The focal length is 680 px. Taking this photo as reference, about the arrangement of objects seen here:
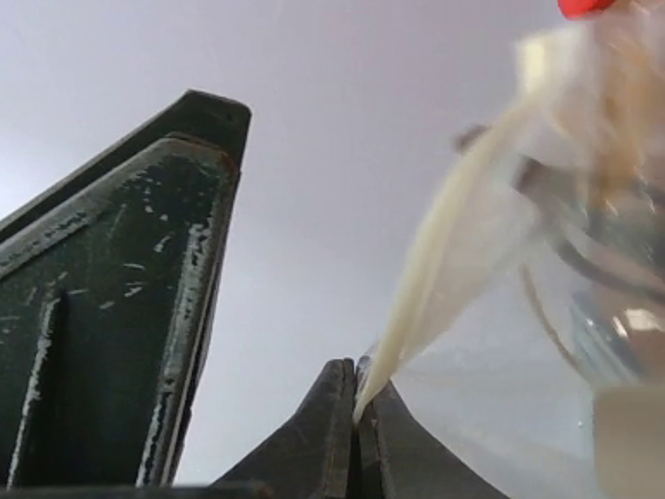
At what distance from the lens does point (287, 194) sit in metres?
0.605

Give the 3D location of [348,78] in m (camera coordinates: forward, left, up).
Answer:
(0.565, -0.013, 0.140)

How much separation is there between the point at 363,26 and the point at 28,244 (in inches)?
18.72

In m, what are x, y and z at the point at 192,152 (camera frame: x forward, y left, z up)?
(0.109, 0.022, 0.015)

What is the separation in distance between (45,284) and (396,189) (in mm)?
505

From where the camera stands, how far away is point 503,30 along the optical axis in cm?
55.1

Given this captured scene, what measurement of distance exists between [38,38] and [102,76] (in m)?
0.053

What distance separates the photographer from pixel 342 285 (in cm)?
64.3

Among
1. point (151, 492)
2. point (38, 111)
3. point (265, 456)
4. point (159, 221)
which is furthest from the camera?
point (38, 111)

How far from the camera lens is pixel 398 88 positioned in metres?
0.569

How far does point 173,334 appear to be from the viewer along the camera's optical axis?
11.7cm

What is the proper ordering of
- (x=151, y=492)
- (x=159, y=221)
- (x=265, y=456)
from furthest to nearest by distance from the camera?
(x=159, y=221) → (x=265, y=456) → (x=151, y=492)

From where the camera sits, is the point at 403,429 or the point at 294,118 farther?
the point at 294,118

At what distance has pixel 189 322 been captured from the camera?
11.7 cm

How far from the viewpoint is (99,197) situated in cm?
11.1

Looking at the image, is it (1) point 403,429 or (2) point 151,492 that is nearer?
(2) point 151,492

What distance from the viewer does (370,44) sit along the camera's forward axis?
55.4cm

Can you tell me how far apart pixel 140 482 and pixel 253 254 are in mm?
506

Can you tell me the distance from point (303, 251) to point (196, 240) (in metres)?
0.516

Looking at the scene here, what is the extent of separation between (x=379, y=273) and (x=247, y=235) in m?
0.126

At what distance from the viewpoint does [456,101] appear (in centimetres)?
57.4

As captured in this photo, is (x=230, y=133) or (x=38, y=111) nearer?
(x=230, y=133)

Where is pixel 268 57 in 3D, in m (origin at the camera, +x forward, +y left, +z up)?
(0.557, 0.051, 0.153)
